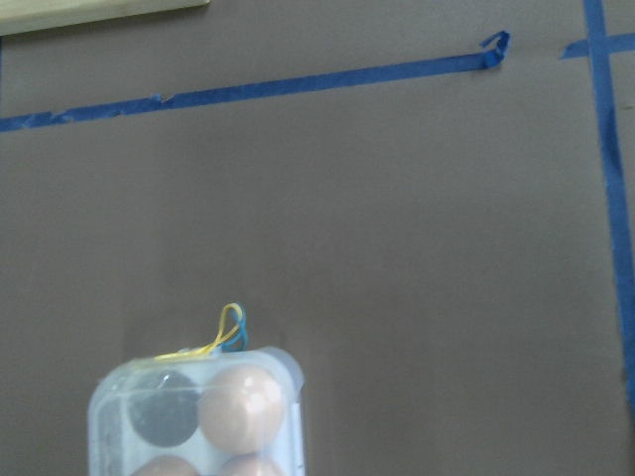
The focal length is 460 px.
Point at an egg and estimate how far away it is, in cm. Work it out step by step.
Position in the image: (241, 407)
Edges: (198, 409), (284, 409)
Apparent size = 284 − 198 = 86 px
Physical size ≈ 4.2 cm
Distance = focal length × physical size ÷ apparent size = 460 × 4.2 ÷ 86 = 22.5 cm
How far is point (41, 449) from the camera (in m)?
0.29
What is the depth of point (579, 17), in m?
0.27
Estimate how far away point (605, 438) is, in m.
0.24
